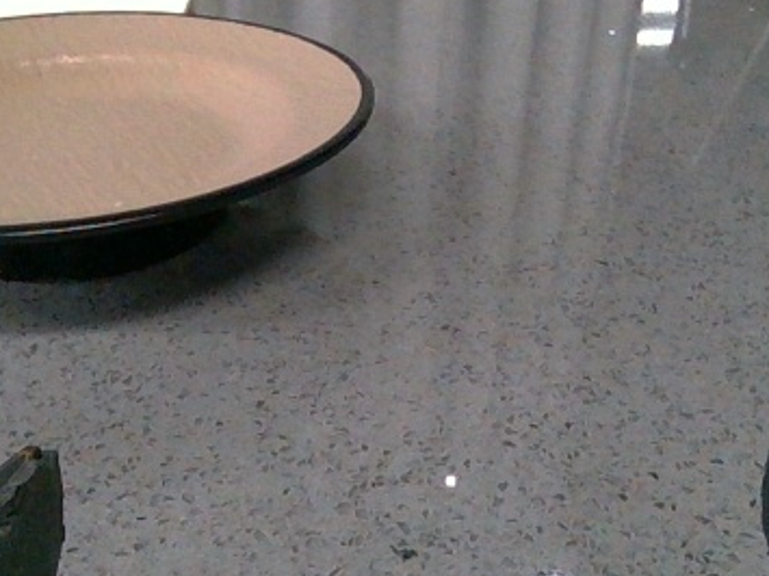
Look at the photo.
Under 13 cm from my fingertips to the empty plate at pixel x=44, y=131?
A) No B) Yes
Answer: A)
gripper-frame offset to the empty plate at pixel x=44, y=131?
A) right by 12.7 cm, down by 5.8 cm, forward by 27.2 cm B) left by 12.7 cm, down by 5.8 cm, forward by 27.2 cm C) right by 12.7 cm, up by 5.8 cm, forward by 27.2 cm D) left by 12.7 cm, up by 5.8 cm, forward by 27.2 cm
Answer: B)
